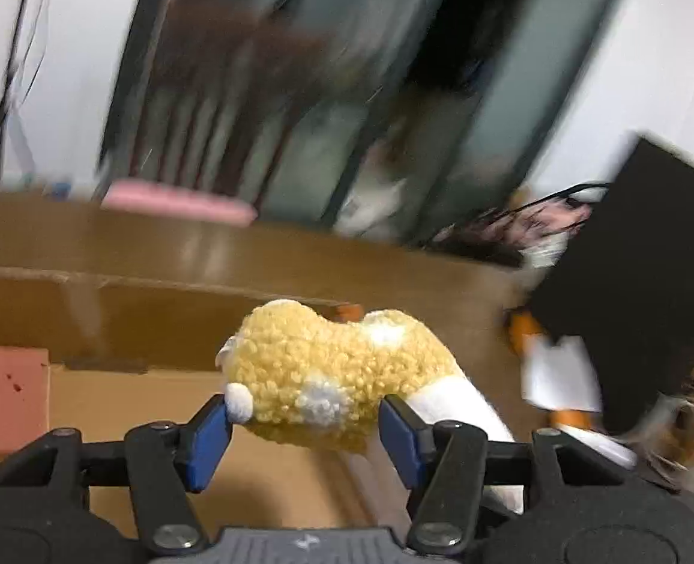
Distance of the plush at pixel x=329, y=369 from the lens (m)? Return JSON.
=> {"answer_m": 0.15}
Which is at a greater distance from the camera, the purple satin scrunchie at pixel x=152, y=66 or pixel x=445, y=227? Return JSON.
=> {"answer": null}
